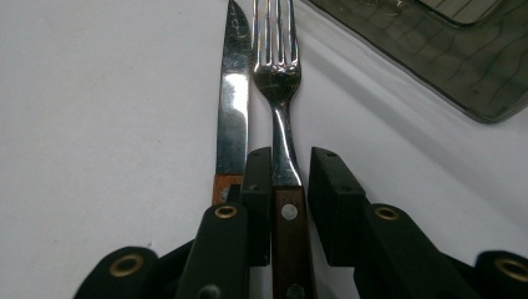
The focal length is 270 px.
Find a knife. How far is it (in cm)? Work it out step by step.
Location: (232, 133)
Edge pixels: (220, 101), (247, 103)
Span in the image = sqrt((247 - 220)**2 + (103 - 101)**2) = 27 px
Actual span ~ 1.3 cm
Depth = focal length * actual span / span in the image = 270 * 1.3 / 27 = 13.0 cm
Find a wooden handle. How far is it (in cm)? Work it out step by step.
Location: (294, 283)
Edge pixels: (272, 243), (309, 242)
Span in the image = sqrt((309 - 272)**2 + (243 - 242)**2) = 37 px
Actual span ~ 1.1 cm
Depth = focal length * actual span / span in the image = 270 * 1.1 / 37 = 8.0 cm
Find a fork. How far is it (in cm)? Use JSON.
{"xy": [278, 64], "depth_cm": 13.5}
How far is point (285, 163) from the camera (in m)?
0.09
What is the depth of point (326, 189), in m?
0.08
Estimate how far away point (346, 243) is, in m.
0.07
